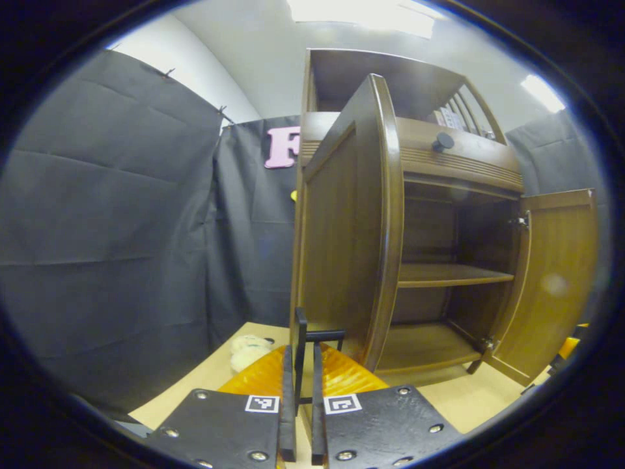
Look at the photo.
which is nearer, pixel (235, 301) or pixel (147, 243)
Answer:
pixel (147, 243)
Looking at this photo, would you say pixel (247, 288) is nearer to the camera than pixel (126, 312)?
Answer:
no
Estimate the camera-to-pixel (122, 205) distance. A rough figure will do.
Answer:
about 567 millimeters
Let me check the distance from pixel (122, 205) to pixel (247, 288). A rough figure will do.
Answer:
about 723 millimeters
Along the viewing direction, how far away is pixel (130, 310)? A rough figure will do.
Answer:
about 566 millimeters
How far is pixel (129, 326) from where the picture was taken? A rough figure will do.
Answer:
about 532 millimeters
